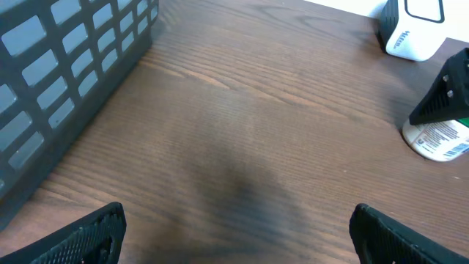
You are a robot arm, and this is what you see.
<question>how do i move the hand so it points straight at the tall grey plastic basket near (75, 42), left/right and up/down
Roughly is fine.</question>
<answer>11 centimetres left and 6 centimetres up</answer>
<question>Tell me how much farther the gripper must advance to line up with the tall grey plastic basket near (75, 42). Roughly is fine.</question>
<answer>Approx. 11 centimetres</answer>
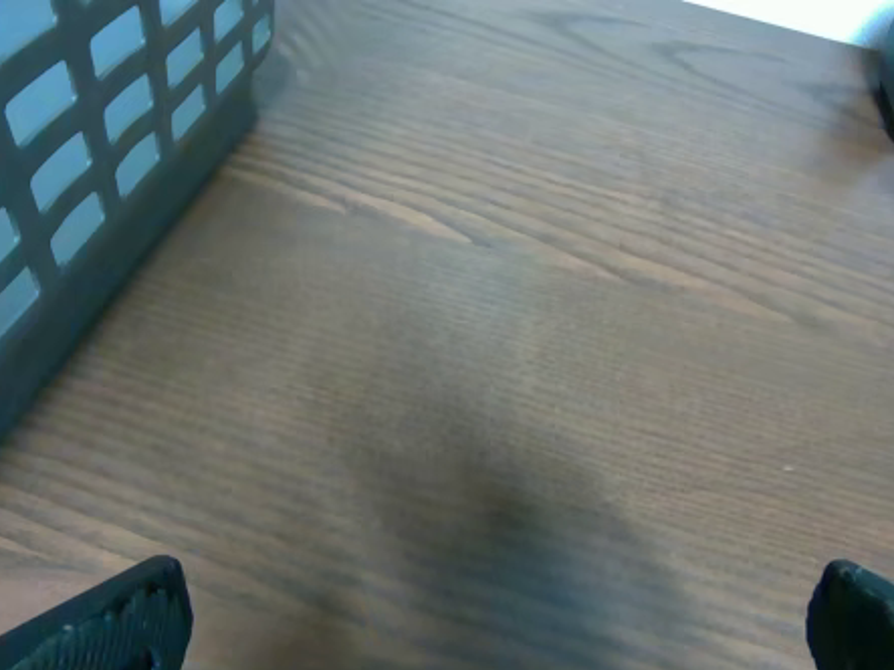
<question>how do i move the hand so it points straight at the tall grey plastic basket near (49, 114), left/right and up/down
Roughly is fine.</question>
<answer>12 centimetres left and 6 centimetres up</answer>
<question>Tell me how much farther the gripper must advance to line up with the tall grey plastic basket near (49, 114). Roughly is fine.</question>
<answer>Approx. 11 centimetres</answer>
